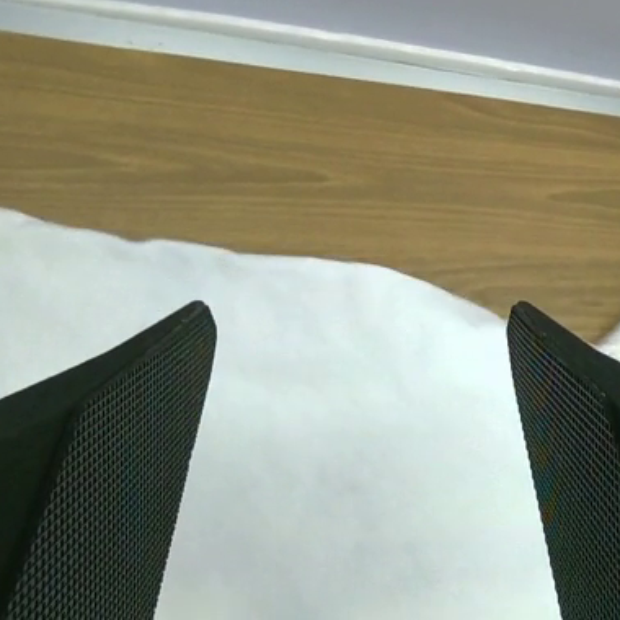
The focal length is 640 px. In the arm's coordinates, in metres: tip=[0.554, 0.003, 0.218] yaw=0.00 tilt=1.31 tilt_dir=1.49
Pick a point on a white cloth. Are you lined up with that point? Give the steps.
White cloth: at (359, 488)
Going straight down, the gripper lands at: (262, 427)
Error right in the picture ≈ 0.050 m
Error up in the picture ≈ -0.028 m
Picture right, in the arm's axes = (cos(yaw), sin(yaw)) = (cos(0.00), sin(0.00)) = (1.000, 0.000)
Picture up, in the arm's axes = (-sin(yaw), cos(yaw)) = (0.000, 1.000)
Move = error right · picture right + error up · picture up = 0.050 · (1.000, 0.000) + (-0.028) · (0.000, 1.000) = (0.050, -0.028) m
New position = tip + move = (0.554, 0.003) + (0.050, -0.028) = (0.604, -0.025) m
Length of the move = √(0.050² + (-0.028)²) = 0.057 m
Lined up (within 0.02 m)? 0.057 ≥ 0.02, so no
